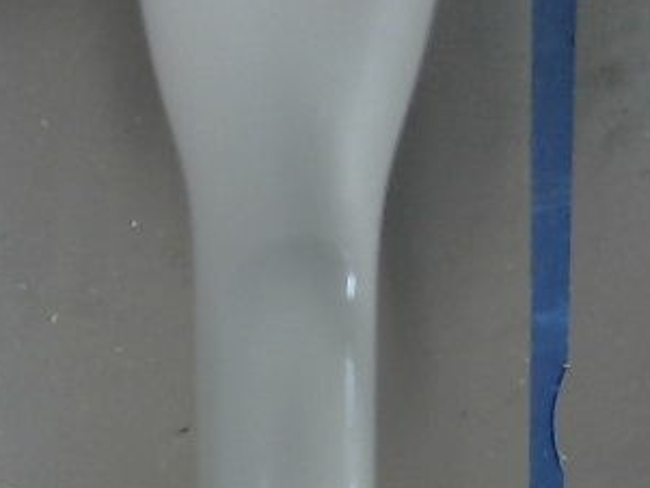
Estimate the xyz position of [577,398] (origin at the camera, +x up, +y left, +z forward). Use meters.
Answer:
(-0.040, -0.064, 0.265)

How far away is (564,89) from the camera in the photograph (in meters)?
0.23

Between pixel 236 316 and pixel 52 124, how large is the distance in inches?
3.41

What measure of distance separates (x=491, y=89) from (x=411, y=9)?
98 mm

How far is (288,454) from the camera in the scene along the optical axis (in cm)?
12.7

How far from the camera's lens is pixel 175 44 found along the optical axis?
4.87 inches

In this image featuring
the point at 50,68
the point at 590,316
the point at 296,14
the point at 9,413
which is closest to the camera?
the point at 296,14

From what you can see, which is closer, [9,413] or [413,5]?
[413,5]

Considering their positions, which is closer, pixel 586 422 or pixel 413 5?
pixel 413 5

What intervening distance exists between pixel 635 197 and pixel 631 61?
0.03 meters

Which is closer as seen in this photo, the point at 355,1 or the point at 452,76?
the point at 355,1

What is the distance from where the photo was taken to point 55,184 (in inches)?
7.83

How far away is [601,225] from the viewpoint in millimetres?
245

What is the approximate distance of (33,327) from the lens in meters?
0.21

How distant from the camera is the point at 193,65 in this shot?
0.404 feet

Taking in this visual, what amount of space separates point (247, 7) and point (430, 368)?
0.14 m

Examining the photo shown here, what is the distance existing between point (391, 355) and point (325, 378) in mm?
116

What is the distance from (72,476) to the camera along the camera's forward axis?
0.23 m

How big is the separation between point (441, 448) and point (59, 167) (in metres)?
0.12

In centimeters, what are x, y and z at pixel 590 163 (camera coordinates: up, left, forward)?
(1.8, -5.9, 23.7)

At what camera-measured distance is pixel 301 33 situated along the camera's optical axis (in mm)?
120

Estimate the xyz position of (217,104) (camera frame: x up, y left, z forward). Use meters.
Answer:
(0.017, 0.013, 0.123)

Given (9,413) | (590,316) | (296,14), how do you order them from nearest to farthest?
(296,14)
(9,413)
(590,316)
